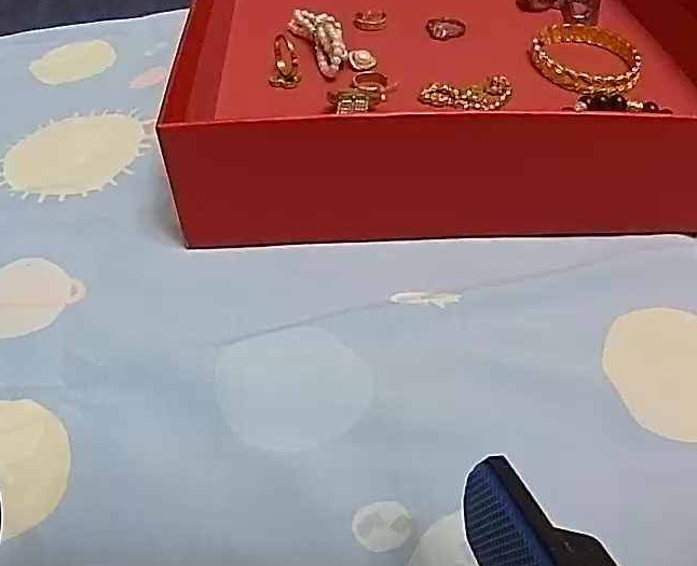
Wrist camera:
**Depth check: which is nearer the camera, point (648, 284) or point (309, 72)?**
point (648, 284)

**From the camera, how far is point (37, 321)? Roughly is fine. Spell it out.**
one hundred ninety-eight millimetres

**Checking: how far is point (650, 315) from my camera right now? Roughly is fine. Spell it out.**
two hundred one millimetres

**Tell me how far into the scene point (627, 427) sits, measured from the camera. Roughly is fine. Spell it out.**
one hundred seventy-four millimetres

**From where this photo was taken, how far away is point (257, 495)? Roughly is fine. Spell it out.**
one hundred sixty millimetres

